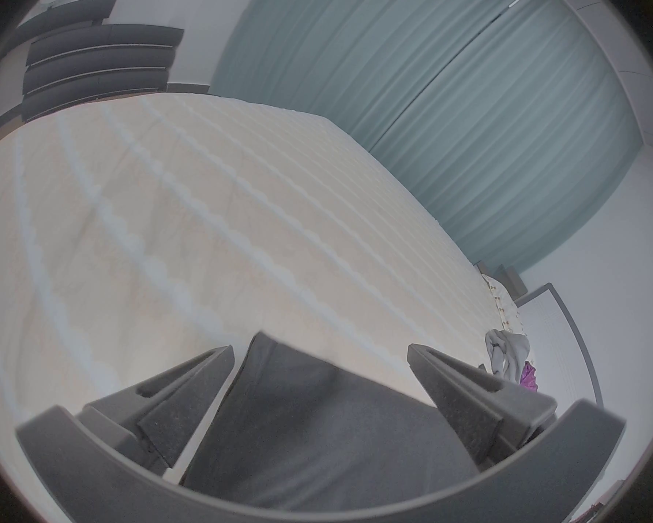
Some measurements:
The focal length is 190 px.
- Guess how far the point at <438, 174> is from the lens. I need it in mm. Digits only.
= 1136
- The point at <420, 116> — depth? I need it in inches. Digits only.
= 38.3
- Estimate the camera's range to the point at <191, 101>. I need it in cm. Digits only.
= 26.9
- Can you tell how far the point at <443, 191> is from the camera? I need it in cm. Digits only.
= 118.8
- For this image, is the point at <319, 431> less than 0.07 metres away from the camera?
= Nope.
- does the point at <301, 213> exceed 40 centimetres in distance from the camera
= Nope.
